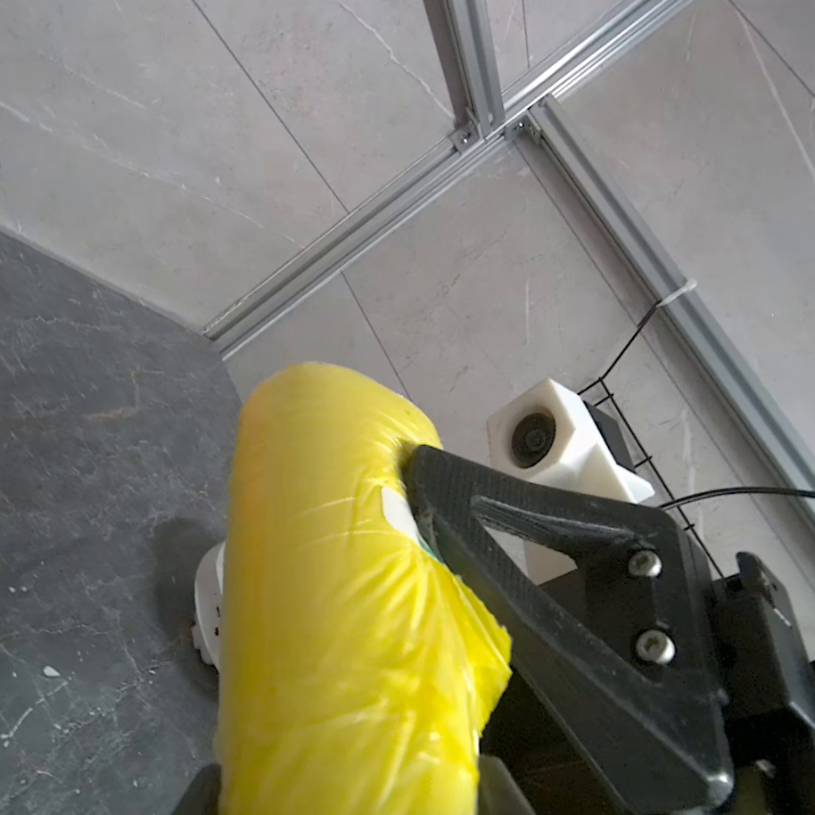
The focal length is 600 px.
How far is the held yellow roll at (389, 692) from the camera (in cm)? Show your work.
Physical size ~ 4.5 cm
Edge pixels: (221, 692), (500, 692)
Size in the image = 500 - 221 = 279 px
Depth = focal length * physical size / size in the image = 600 * 4.5 / 279 = 9.7 cm
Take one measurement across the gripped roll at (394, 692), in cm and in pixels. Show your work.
Physical size ~ 4.6 cm
Edge pixels: (220, 692), (502, 692)
Size in the image = 502 - 220 = 282 px
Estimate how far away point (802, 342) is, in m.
0.596
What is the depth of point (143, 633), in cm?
39.4
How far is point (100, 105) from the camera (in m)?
0.478
